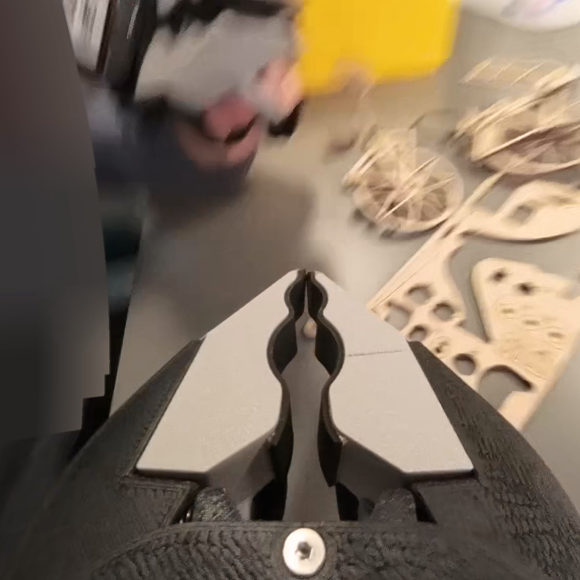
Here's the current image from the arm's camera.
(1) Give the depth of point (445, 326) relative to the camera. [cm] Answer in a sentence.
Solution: The distance from the camera to point (445, 326) is 17.5 cm.
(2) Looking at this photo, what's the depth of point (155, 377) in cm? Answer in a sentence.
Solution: From the look of it, point (155, 377) is 8.6 cm from the camera.
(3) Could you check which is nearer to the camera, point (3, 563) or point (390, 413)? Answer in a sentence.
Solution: In this photo, of point (3, 563) and point (390, 413), the one closer to the camera is point (390, 413).
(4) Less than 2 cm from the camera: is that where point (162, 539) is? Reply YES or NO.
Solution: NO
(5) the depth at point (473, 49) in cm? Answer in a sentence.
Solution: Along the camera's viewing axis, point (473, 49) is 35.2 cm out.
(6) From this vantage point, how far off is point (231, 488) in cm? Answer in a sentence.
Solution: Measured from the camera, point (231, 488) is 6.6 cm away.
